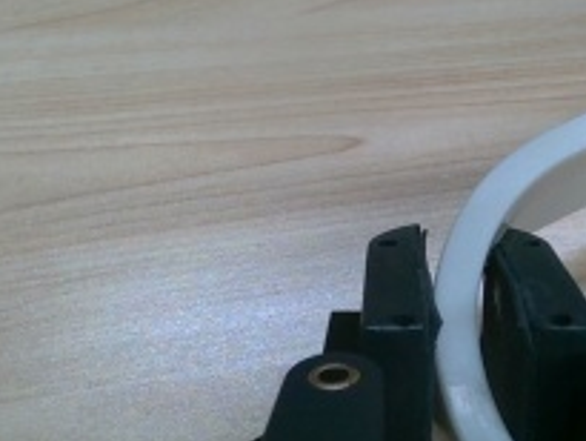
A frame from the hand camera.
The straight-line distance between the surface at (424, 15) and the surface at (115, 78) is 9 cm.
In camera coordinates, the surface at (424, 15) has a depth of 18 cm.
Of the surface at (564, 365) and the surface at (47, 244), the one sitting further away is the surface at (47, 244).
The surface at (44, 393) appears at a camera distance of 13 cm.
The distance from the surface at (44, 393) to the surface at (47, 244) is 3 cm.
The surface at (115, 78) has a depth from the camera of 17 cm.
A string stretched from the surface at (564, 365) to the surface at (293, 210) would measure 9 cm.
